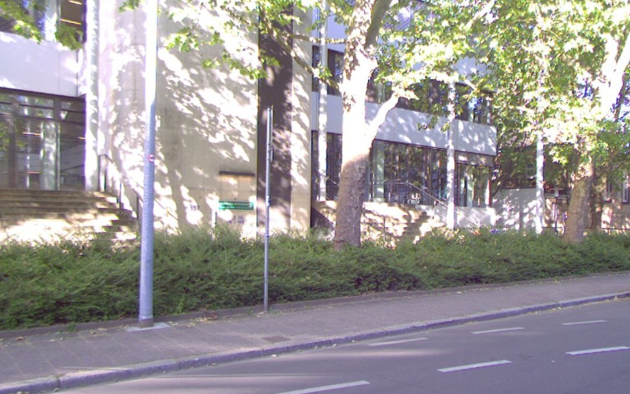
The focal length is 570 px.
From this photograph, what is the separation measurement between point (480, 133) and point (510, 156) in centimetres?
1210

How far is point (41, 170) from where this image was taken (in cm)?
2055

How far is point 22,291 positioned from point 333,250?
18.1 feet

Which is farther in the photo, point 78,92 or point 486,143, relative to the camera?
point 486,143

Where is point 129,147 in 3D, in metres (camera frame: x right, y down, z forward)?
(-5.31, -1.37, 16.91)

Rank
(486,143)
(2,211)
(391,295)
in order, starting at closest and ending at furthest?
(391,295), (2,211), (486,143)

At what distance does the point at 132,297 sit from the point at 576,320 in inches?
278

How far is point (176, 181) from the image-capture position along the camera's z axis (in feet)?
56.1

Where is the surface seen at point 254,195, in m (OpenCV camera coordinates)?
(-1.92, -0.05, 18.64)

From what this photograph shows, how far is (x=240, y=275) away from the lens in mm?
9514

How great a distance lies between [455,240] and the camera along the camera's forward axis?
14.0 meters

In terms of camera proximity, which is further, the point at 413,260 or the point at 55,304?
the point at 413,260

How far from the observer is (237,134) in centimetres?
1834

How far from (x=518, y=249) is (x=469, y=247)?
1.31 m

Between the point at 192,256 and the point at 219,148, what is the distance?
8854 mm

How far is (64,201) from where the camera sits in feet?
50.4

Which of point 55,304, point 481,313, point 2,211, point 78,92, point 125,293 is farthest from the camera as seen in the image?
point 78,92

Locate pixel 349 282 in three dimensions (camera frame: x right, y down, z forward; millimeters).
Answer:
(644, 1508, 10532)

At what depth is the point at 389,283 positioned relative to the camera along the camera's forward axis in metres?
11.5

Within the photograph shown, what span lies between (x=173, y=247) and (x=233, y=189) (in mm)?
8190

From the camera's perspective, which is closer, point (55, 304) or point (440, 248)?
point (55, 304)

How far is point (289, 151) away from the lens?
19528 millimetres

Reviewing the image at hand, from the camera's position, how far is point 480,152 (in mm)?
33579
